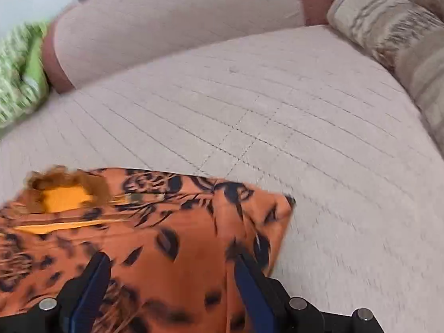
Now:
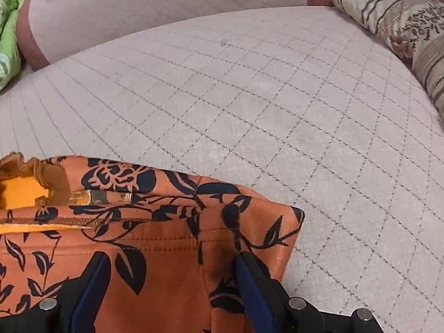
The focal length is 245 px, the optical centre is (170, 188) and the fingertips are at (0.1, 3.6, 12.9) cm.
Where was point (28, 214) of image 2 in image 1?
[74, 214]
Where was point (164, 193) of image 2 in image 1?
[189, 192]
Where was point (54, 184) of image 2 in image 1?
[96, 190]
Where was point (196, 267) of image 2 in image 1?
[213, 240]
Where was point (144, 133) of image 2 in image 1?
[169, 148]
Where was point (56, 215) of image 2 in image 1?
[101, 213]
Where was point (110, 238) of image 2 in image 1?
[148, 225]
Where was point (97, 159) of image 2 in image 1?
[133, 169]
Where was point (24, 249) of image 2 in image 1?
[72, 241]
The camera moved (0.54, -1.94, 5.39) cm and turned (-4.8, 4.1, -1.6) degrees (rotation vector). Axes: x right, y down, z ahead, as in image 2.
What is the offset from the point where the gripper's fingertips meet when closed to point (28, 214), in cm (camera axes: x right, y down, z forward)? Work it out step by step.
Same point in image 1: (74, 214)
Lens distortion: too large to triangulate
Depth ≈ 16.4 cm
Right of the camera ≈ -10.9 cm
Down from the camera ≈ 2.0 cm
From the fingertips = (right, down, depth) − fingertips = (-10.9, 2.0, 16.4) − (0.1, 3.6, 12.9) = (-11.0, -1.6, 3.5) cm
Between the fingers? no
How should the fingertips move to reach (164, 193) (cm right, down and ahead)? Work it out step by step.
Same point in image 1: (189, 192)
Lens distortion: small
Without the rotation = (189, 192) rotated by (4.8, -4.1, 1.6) degrees = (172, 172)
Parallax in y = 172 − 193 = -21 px
Pixels from centre = 172 − 188 = -16 px
Depth = (focal length × move down − pixels from centre × move ahead) ÷ parallax = (245 × (-1.94) − (-16) × 5.39) ÷ (-21) = (-475.3 − (-86.24)) ÷ (-21) = -389.06 ÷ (-21) = 18.5 cm
Right of the camera = (x − centre x) × depth ÷ focal length = (164 − 170) × 18.5 ÷ 245 = -0.5 cm
Down from the camera = (y − centre y) × depth ÷ focal length = (193 − 188) × 18.5 ÷ 245 = 0.4 cm
From the fingertips = (right, down, depth) − fingertips = (-0.5, 0.4, 18.5) − (0.1, 3.6, 12.9) = (-0.6, -3.2, 5.6) cm
Between the fingers? no
